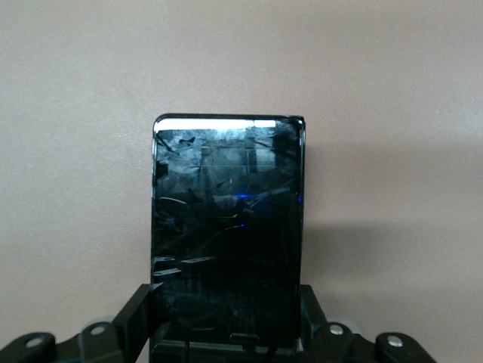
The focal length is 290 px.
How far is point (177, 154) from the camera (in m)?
0.136
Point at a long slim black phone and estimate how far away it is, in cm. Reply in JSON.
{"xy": [229, 170], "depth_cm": 13.5}
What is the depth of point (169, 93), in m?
0.177
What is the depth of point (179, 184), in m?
0.136
